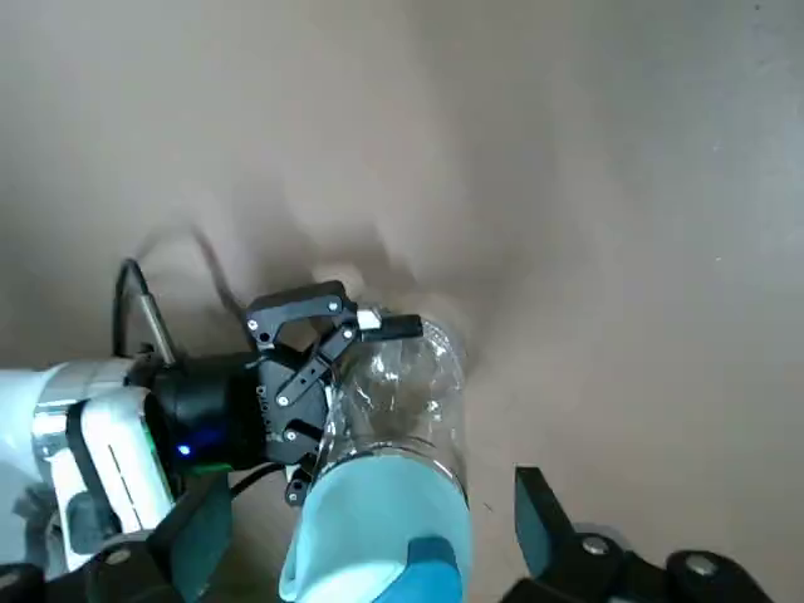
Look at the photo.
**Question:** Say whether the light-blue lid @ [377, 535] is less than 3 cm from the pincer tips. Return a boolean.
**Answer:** true

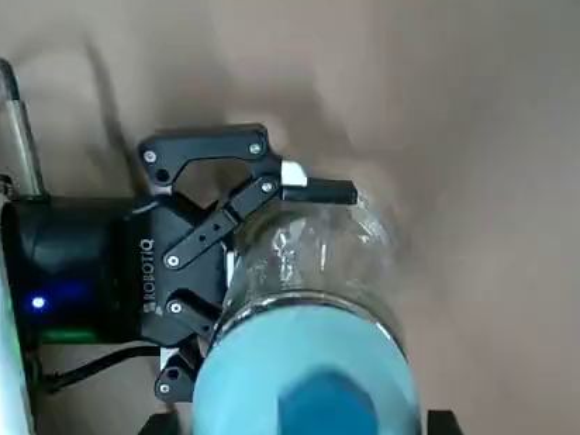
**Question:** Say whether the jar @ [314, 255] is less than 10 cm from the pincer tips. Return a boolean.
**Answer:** true

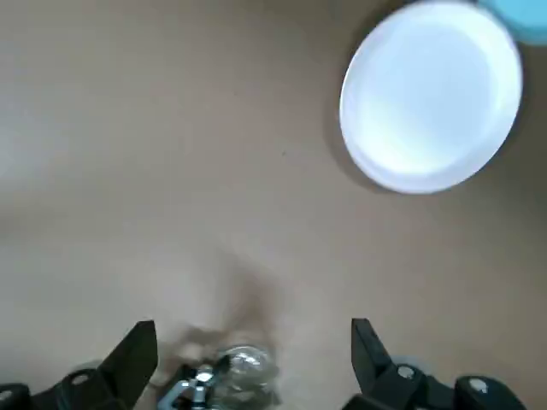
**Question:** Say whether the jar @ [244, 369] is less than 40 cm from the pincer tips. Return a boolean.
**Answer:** true

